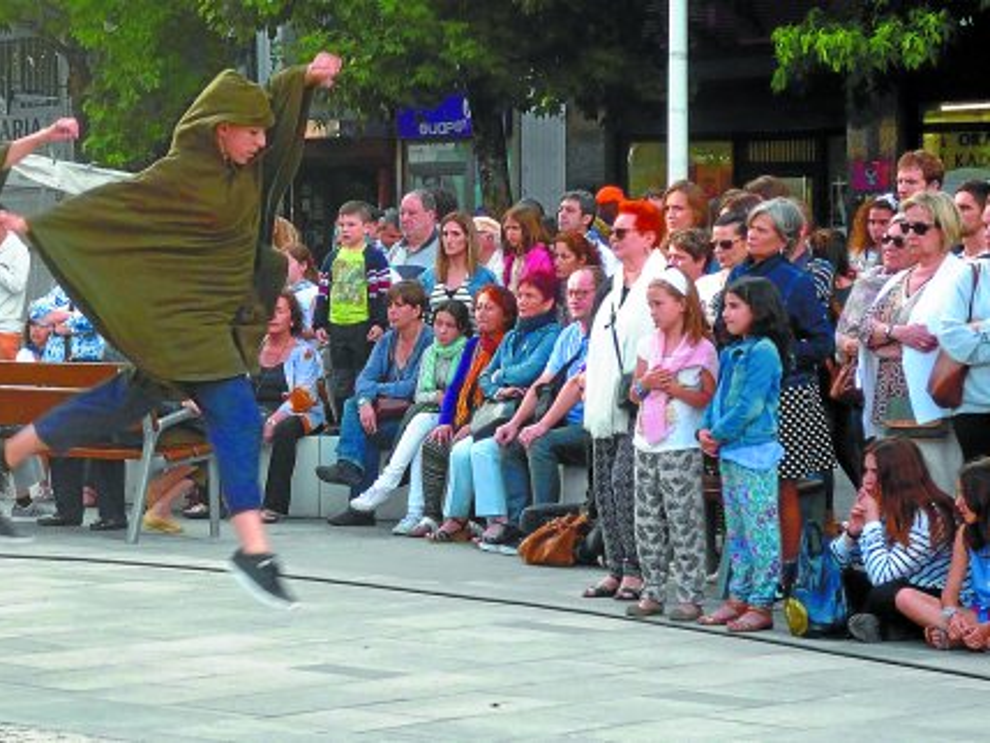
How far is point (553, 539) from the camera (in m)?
15.055
